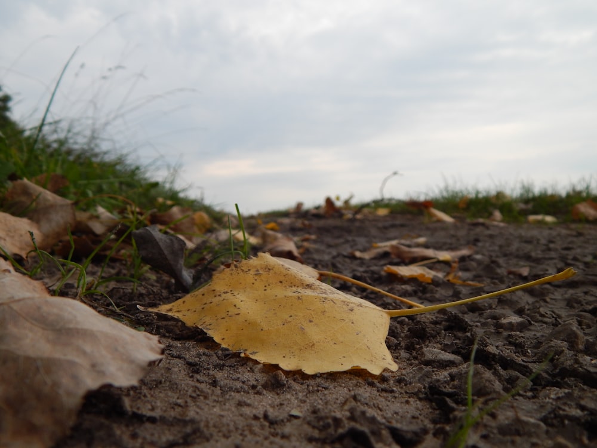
the leaf stem at (499,292) rearward offset from pixel (7,359): 5.2 cm
range to pixel (337,309): 16.8 cm
the small stone at (439,358) depth estimate: 16.5 cm
real distance pixel (306,352) to the small stone at (439,358): 3.4 cm
d(the leaf stem at (499,292), pixel (7,359)): 11.7 cm
pixel (337,309) to pixel (255,308) straight line: 2.0 cm
depth reading for pixel (306,352): 15.4 cm
depth reading for pixel (255,308): 16.9 cm
